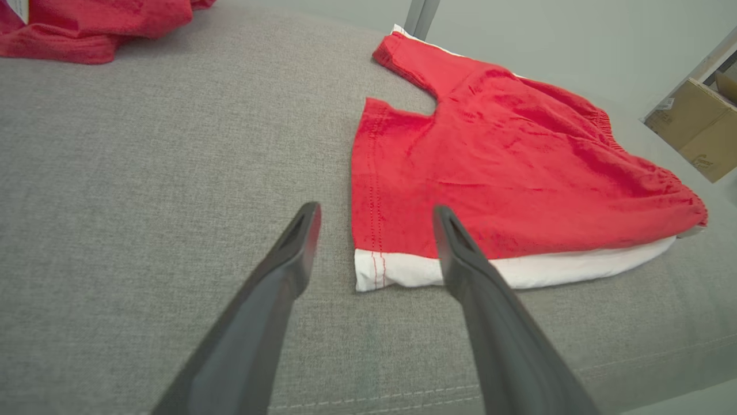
Taking depth into account, what's the distance between pixel 563,219 and the shorts at 489,161? Report lengths in cm. Format: JSON
Answer:
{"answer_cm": 6.7}
Taking depth into account, what's the distance between pixel 531,64 and pixel 629,87? Report lengths in cm. Format: JSON
Answer:
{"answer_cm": 36.5}
Taking depth into account, what's the distance between pixel 168,305 and pixel 124,230? Report lengths in cm. Format: JSON
Answer:
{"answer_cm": 4.4}
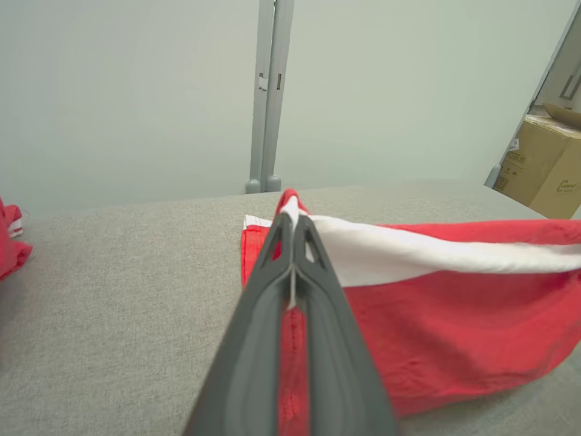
Taking depth into account, what's the distance between pixel 232,261 and the cardboard box at 558,167? Report lengths in cm. Format: JSON
Answer:
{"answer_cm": 114.2}
Taking depth into account, what's the distance between pixel 477,210 and pixel 307,25? Report lengths in cm. Format: JSON
Answer:
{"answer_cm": 47.0}
Taking depth into account, what's the distance between pixel 535,389 and pixel 319,172? Report lengths in cm. Format: JSON
Answer:
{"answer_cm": 64.7}
